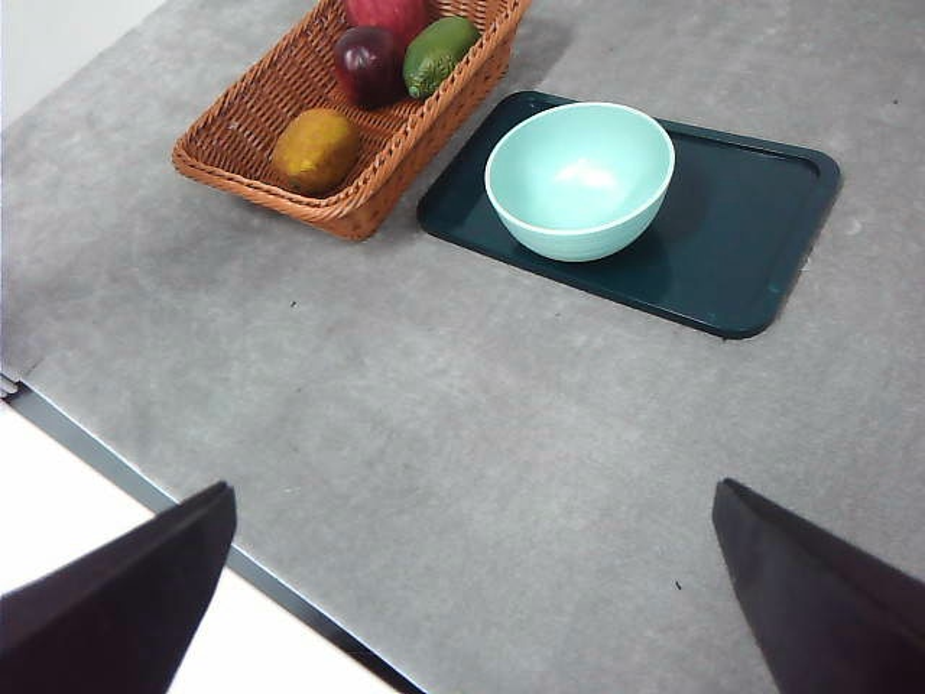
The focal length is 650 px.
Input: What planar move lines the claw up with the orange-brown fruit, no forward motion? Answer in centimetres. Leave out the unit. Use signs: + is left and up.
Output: +11.9, +3.1
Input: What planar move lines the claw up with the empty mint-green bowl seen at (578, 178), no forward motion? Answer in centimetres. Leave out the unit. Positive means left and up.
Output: -7.5, +1.4
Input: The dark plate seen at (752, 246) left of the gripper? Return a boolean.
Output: False
